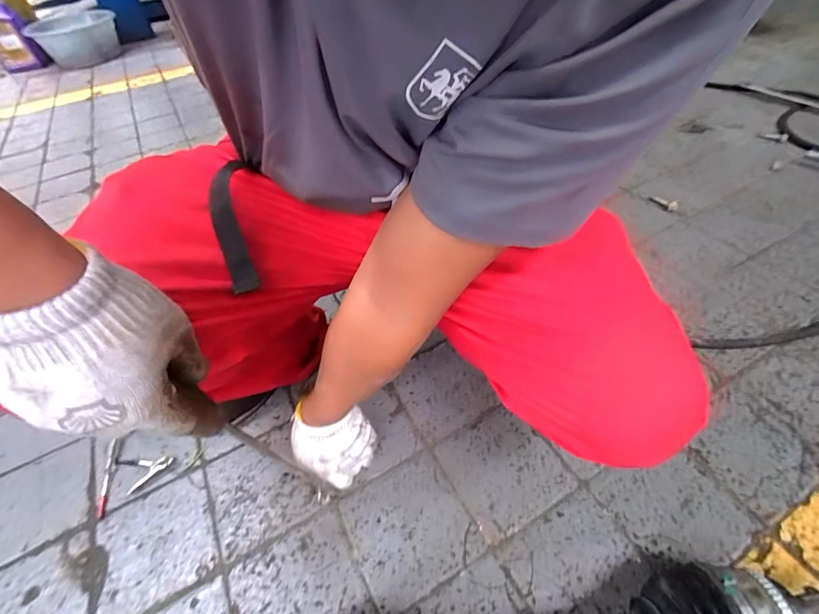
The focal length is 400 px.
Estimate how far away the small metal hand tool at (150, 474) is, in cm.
59.5
